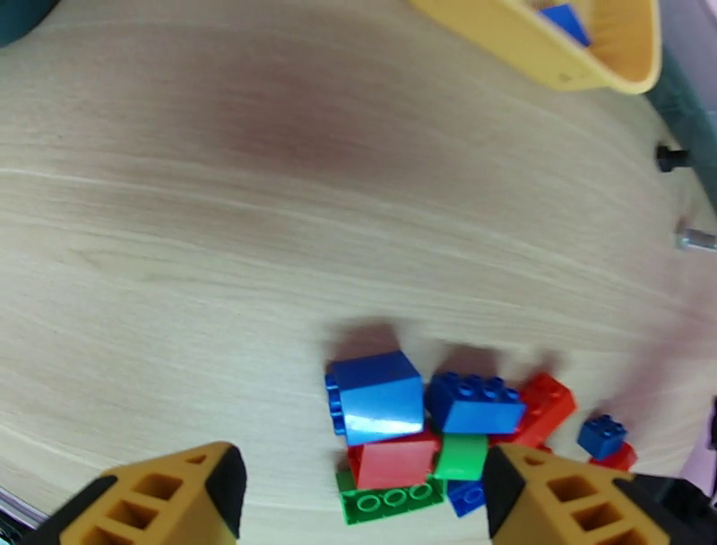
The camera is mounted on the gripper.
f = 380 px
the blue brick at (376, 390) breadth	4 cm
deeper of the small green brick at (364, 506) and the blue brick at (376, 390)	the small green brick
